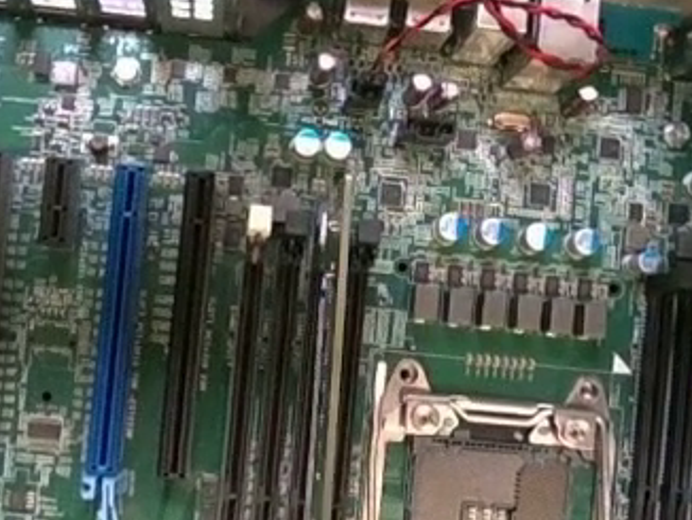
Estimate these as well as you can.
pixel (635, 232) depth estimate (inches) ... 10.6
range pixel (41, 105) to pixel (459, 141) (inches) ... 5.0
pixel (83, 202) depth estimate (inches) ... 9.6
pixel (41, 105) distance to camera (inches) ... 9.7
